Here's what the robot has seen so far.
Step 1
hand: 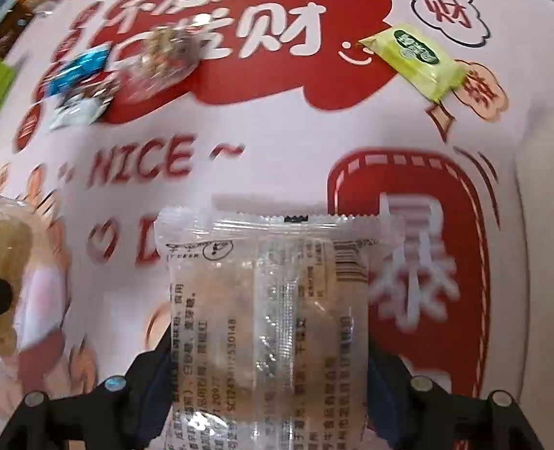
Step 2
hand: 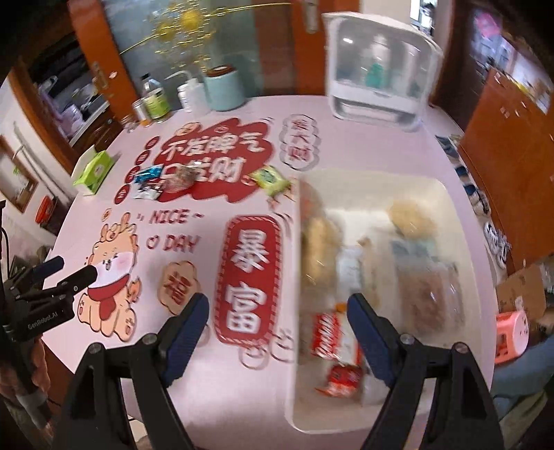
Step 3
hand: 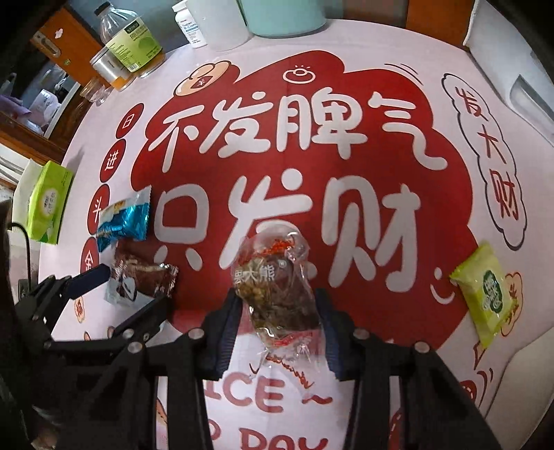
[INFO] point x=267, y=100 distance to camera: 16 cm
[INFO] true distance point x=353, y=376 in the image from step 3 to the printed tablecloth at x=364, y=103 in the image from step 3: 19 cm
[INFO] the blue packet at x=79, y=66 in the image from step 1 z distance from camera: 21 cm
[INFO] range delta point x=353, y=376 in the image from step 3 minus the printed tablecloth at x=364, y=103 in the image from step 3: -8 cm
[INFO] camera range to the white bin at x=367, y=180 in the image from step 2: 27 cm
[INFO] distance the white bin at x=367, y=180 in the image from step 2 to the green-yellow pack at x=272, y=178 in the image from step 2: 16 cm
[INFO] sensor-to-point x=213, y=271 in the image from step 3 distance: 14 cm
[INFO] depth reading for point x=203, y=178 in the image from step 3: 16 cm
